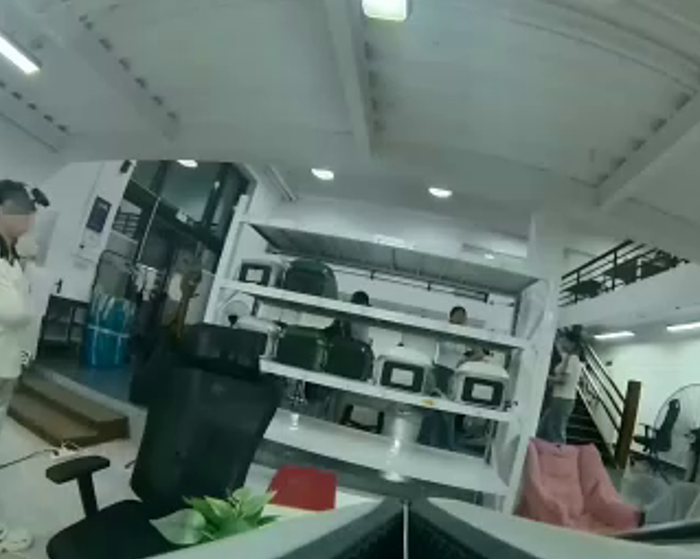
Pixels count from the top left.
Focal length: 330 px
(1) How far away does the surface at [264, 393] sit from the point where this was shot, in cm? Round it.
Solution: 114cm or so.
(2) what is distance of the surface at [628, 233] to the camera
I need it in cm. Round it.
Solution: Approximately 226cm.
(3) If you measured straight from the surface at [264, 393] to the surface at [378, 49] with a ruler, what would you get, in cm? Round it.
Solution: Approximately 198cm.
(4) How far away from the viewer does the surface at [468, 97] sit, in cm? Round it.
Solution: Estimated at 201cm.
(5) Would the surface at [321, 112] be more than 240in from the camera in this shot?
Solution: No.
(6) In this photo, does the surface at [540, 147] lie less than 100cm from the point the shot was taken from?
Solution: No.
